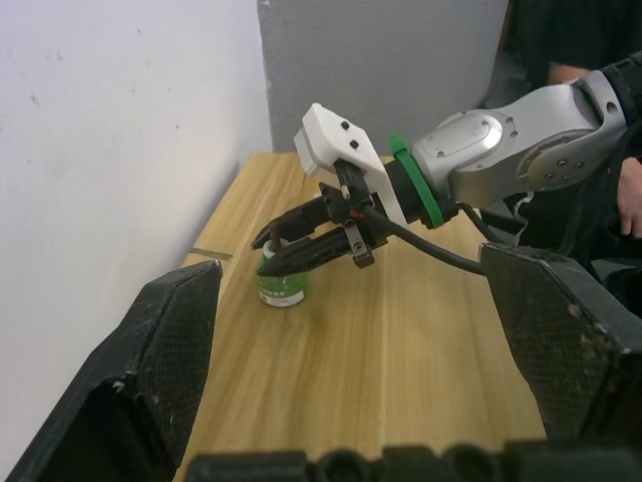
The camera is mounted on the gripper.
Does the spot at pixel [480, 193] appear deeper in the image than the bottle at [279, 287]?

Nope

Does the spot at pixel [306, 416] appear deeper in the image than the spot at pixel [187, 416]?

Yep

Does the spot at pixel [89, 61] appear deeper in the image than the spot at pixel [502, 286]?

Yep

